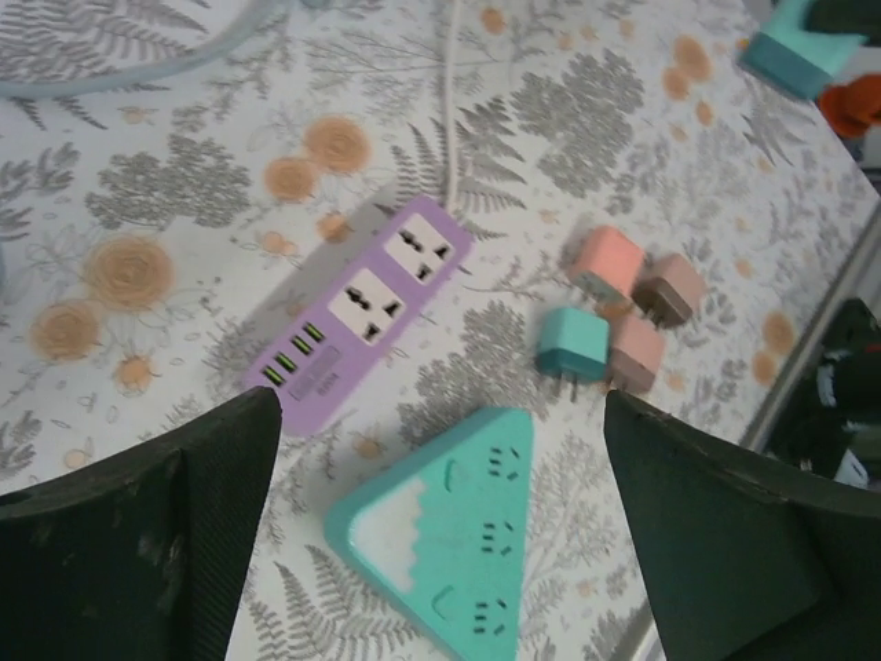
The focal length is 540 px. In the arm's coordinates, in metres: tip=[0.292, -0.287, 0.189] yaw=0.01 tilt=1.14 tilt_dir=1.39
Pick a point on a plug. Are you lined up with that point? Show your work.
Plug: pixel (607, 267)
Where the gripper would land, going straight down: (327, 432)
Error right in the image ≈ 0.187 m
Error up in the image ≈ 0.116 m
Image right, in the arm's axes = (cos(yaw), sin(yaw)) = (cos(0.01), sin(0.01)) = (1.000, 0.010)
Image up, in the arm's axes = (-sin(yaw), cos(yaw)) = (-0.010, 1.000)
Move = error right × image right + error up × image up = 0.187 × (1.000, 0.010) + 0.116 × (-0.010, 1.000) = (0.186, 0.118) m
New position = tip + move = (0.292, -0.287) + (0.186, 0.118) = (0.478, -0.169) m
Distance to move = √(0.186² + 0.118²) = 0.220 m
Lined up (within 0.02 m)? 0.220 ≥ 0.02, so no
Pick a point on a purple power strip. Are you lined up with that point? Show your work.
Purple power strip: pixel (344, 333)
Where the gripper would land, going straight down: (327, 432)
Error right in the image ≈ 0.002 m
Error up in the image ≈ 0.051 m
Image right, in the arm's axes = (cos(yaw), sin(yaw)) = (cos(0.01), sin(0.01)) = (1.000, 0.010)
Image up, in the arm's axes = (-sin(yaw), cos(yaw)) = (-0.010, 1.000)
Move = error right × image right + error up × image up = 0.002 × (1.000, 0.010) + 0.051 × (-0.010, 1.000) = (0.001, 0.051) m
New position = tip + move = (0.292, -0.287) + (0.001, 0.051) = (0.293, -0.236) m
Distance to move = √(0.001² + 0.051²) = 0.051 m
Lined up (within 0.02 m)? 0.051 ≥ 0.02, so no
